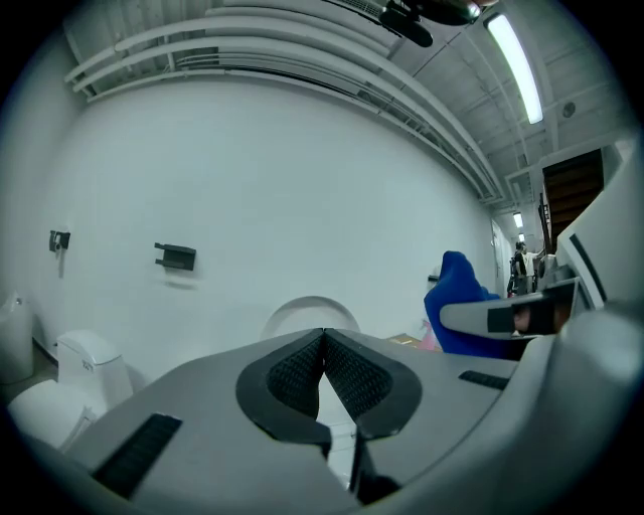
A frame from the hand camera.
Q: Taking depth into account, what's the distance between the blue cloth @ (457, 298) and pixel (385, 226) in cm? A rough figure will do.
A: 103
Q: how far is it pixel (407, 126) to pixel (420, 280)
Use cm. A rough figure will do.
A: 163
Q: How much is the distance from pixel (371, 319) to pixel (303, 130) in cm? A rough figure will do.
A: 142
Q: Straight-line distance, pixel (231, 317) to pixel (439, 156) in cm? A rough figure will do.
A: 299
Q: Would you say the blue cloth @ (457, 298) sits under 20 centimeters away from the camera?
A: Yep.
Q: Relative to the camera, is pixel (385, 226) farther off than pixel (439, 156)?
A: Nope.
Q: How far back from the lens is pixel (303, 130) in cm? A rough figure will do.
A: 94
